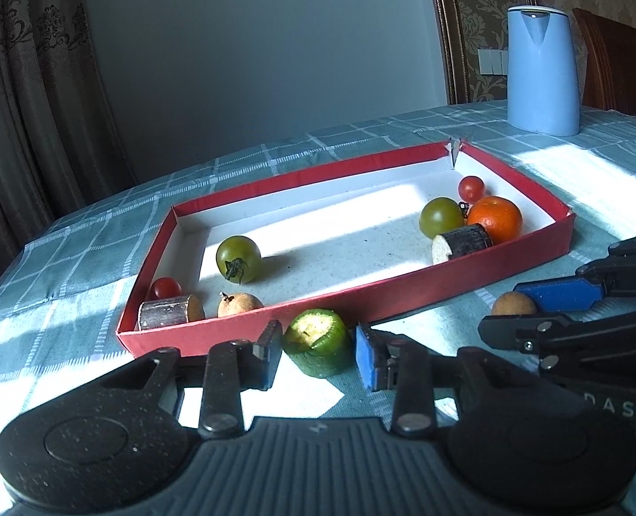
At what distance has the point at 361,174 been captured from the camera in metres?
0.332

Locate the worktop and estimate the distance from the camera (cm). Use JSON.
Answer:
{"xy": [594, 179], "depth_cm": 27.6}

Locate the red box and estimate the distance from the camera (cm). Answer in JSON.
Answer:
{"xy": [416, 285], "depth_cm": 17.5}

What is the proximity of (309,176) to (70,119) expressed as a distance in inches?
41.19

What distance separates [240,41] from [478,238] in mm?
1087

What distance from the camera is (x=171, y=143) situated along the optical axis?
1.106 meters

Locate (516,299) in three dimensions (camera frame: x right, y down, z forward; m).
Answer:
(0.104, 0.022, 0.150)

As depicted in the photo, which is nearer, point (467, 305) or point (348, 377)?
point (348, 377)

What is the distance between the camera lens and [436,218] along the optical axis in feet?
0.738

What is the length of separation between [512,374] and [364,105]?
1.125 metres

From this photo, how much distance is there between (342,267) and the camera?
23.7 centimetres

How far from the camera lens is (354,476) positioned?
47 millimetres

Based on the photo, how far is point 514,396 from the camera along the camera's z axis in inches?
2.41

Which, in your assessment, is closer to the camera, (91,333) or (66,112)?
(91,333)

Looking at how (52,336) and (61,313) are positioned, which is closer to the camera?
(52,336)

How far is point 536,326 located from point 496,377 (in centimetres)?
6.6

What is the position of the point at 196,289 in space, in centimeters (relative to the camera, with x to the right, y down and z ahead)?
(-9.4, 2.4, 24.4)

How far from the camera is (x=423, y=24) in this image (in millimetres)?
865

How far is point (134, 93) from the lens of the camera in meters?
0.986
